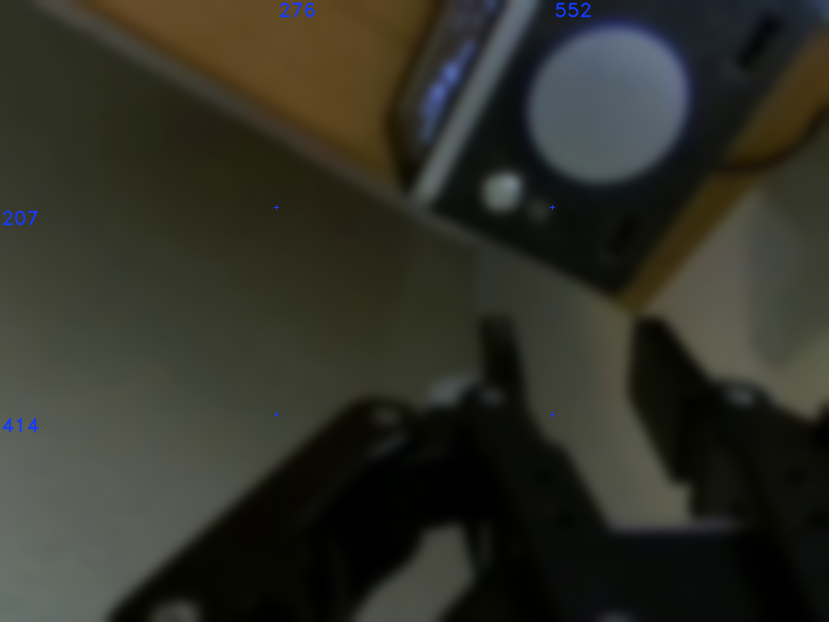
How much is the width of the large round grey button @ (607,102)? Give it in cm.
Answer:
Roughly 3.9 cm.
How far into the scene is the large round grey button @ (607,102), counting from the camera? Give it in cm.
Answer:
Roughly 17.9 cm.
